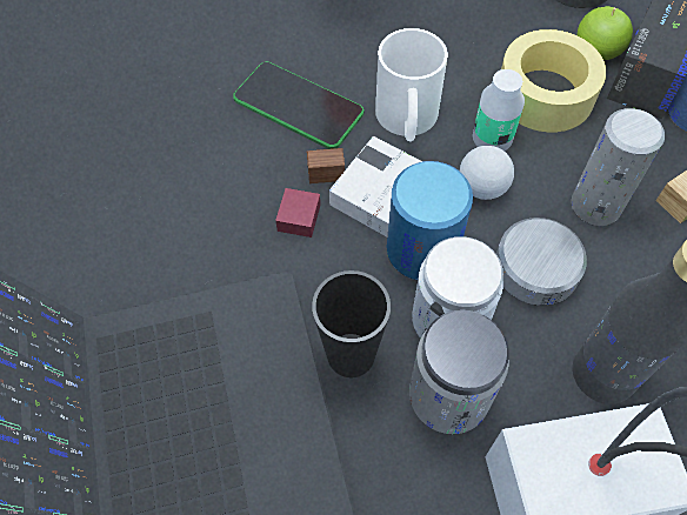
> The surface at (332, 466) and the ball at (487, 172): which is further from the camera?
In terms of distance to the camera, between the surface at (332, 466) and the ball at (487, 172) the larger belongs to the ball at (487, 172).
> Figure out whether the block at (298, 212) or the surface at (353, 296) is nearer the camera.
Measured from the camera, the closer of the surface at (353, 296) and the block at (298, 212) is the surface at (353, 296).
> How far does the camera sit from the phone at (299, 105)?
The phone at (299, 105) appears at a camera distance of 33.6 inches.
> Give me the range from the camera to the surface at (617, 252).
The distance between the lens and the surface at (617, 252) is 30.3 inches.
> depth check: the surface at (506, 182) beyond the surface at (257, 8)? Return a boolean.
false
